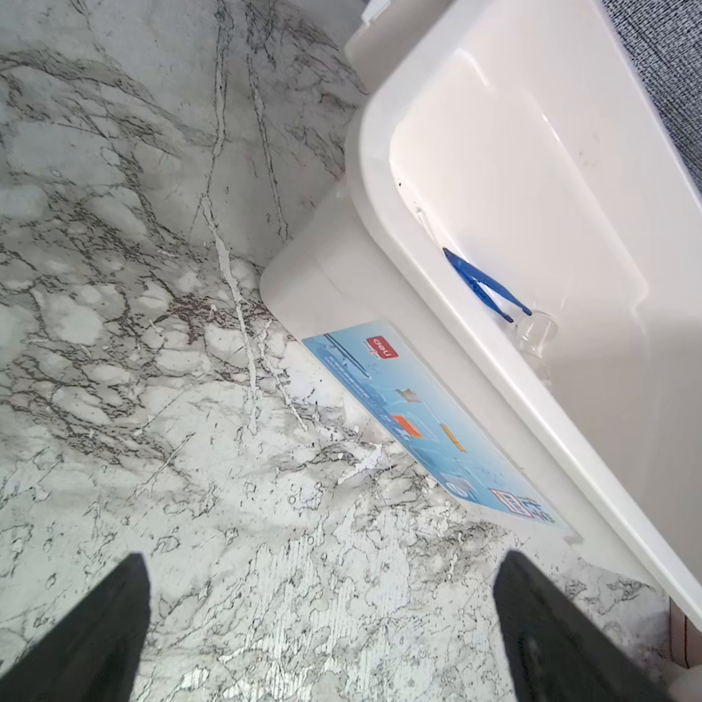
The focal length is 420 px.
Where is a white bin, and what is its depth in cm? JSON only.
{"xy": [512, 160], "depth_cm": 32.7}
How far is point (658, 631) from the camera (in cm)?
50.0
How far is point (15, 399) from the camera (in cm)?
22.0
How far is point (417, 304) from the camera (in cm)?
17.3
